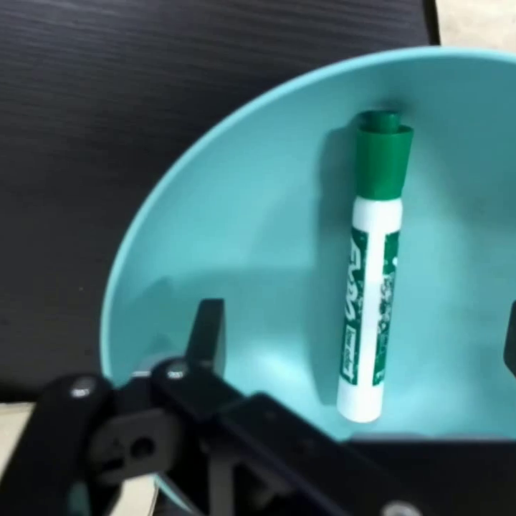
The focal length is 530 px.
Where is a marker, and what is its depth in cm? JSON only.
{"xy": [385, 137], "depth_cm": 15.8}
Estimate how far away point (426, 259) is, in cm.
20.7
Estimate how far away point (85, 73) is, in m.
0.18
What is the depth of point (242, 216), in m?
0.18
